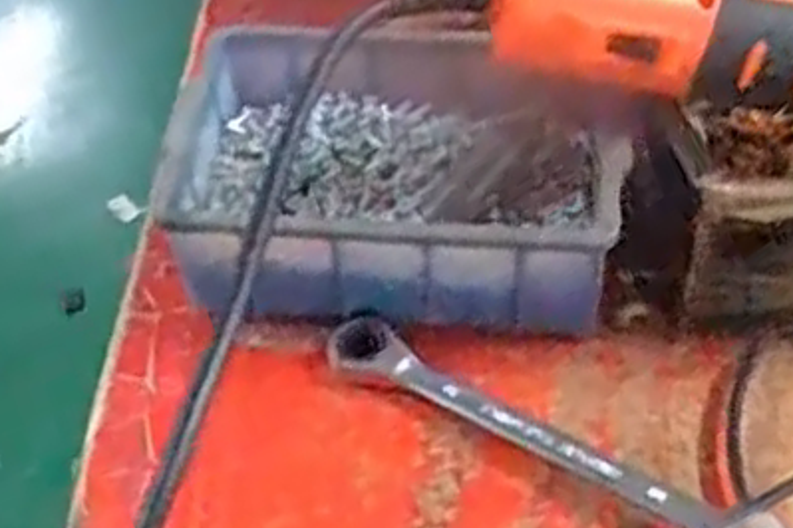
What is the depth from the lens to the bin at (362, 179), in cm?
43.4
